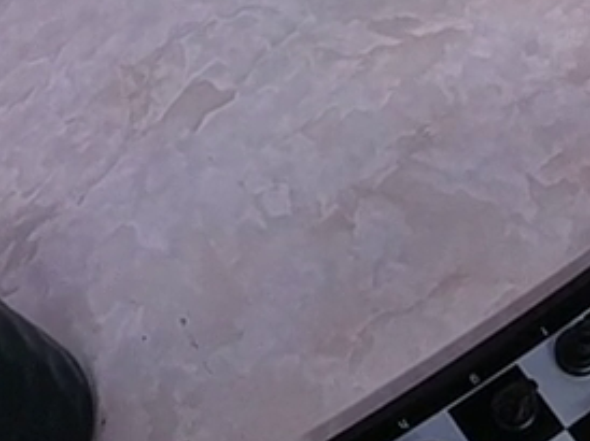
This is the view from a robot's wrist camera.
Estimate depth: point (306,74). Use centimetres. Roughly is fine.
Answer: 39 cm.
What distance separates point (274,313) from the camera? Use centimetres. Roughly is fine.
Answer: 33 cm.
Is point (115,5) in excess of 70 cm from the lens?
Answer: No.
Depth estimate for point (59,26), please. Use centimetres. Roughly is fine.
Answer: 46 cm.
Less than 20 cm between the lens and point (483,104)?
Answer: No.
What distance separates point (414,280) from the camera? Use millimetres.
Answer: 321 mm.
